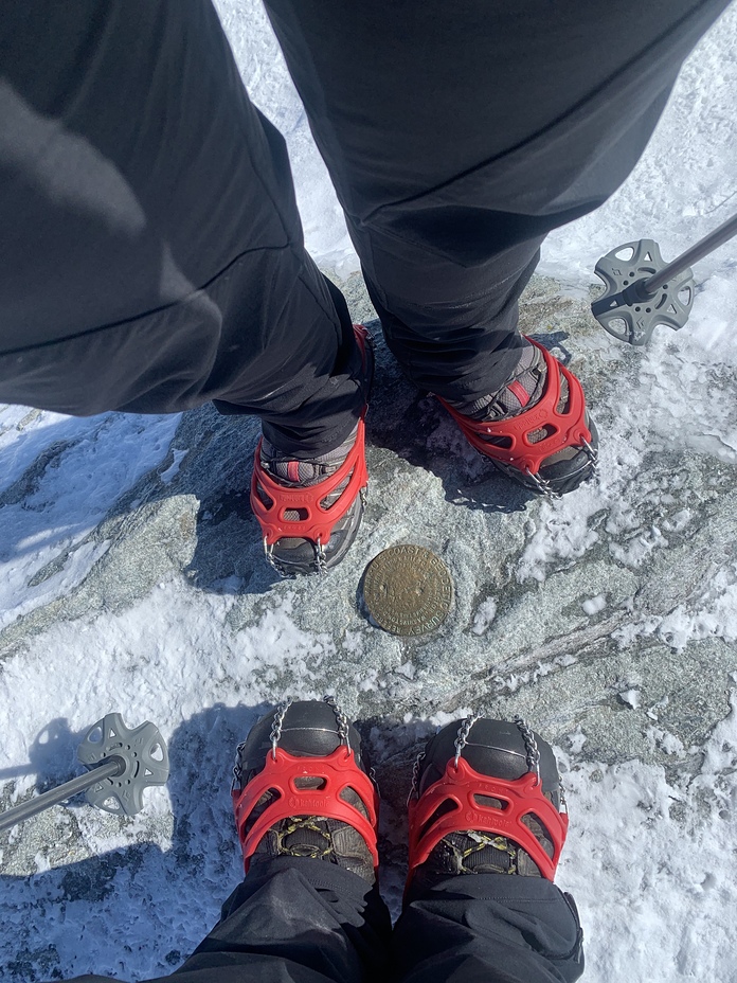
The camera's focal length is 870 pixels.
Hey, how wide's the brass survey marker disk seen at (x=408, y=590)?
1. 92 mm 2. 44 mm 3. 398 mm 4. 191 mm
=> 1
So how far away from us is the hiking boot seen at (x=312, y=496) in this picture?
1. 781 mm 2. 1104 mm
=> 1
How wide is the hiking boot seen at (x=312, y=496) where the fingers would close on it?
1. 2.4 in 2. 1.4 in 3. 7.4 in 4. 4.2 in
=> 4
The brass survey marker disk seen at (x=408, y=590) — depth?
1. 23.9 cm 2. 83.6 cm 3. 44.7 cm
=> 2
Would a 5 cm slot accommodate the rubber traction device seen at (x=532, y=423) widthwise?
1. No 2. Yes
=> 1
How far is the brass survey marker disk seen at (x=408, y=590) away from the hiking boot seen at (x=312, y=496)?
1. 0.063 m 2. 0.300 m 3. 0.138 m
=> 3
